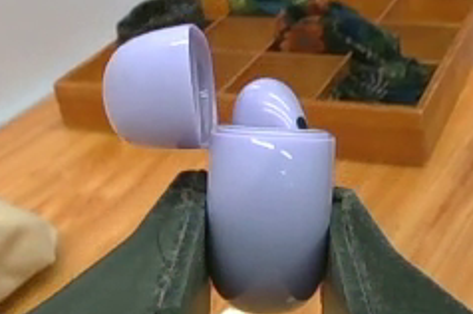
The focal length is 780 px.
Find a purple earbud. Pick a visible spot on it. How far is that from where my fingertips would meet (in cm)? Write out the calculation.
Where the fingertips would meet: pixel (268, 197), depth ≈ 14.9 cm
Purple earbud: pixel (271, 167), depth ≈ 11.5 cm
Ahead = object depth − fingertip depth = 11.5 − 14.9 = -3.4 cm
Right of the fingertips ≈ 0.1 cm
Down from the fingertips ≈ -0.9 cm
Total distance = √(ahead² + right² + down²) = √((-3.4)² + 0.1² + (-0.9)²) = 3.5 cm
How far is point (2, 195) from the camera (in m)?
0.64
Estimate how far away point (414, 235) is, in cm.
52.4
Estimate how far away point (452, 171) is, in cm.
58.7
